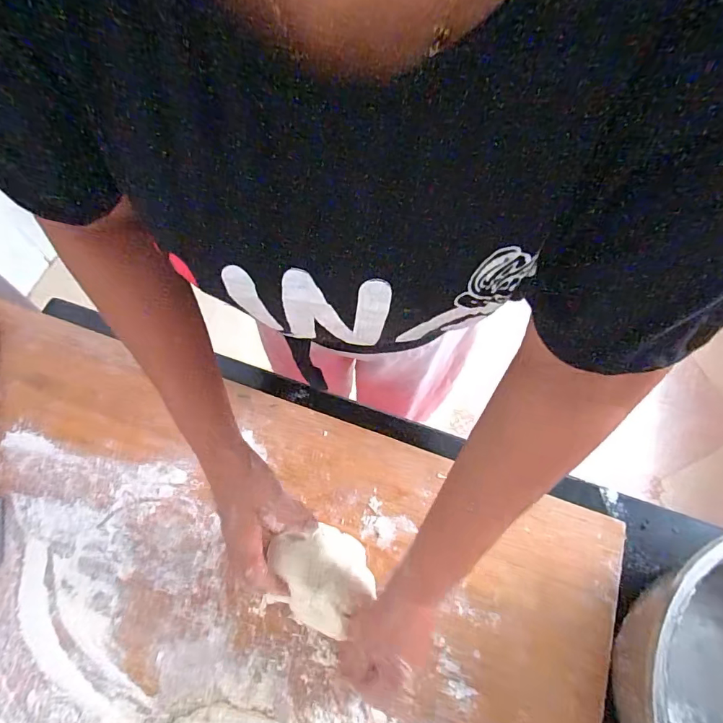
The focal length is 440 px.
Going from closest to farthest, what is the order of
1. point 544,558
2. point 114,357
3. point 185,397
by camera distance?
point 185,397
point 544,558
point 114,357

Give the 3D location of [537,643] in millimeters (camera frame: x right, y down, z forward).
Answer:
(182, 295, 424)

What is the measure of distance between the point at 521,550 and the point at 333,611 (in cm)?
24.1

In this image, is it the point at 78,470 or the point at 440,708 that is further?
the point at 78,470

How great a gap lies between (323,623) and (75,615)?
26.6cm

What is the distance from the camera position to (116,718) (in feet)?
1.241

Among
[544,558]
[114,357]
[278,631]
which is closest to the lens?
[278,631]

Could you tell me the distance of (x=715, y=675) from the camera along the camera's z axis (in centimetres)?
45.0

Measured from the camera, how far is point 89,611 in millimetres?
415

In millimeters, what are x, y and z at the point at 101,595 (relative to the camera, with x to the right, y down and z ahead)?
(-272, 247, 422)

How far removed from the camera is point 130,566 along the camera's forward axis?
0.436m

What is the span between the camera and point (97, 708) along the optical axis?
1.249 ft

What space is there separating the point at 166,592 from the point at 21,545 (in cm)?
17.0

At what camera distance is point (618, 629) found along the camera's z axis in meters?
0.443

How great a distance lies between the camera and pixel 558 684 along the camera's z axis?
40.3 centimetres

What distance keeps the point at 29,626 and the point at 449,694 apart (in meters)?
0.434

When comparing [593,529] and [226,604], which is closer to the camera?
[226,604]

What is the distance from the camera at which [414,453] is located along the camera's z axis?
0.515 metres

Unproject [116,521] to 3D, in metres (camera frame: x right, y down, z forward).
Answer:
(-0.270, 0.179, 0.455)

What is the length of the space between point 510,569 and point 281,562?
0.261m

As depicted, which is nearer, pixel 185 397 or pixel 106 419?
pixel 185 397

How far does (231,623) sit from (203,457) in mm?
198

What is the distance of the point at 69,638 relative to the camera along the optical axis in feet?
1.328
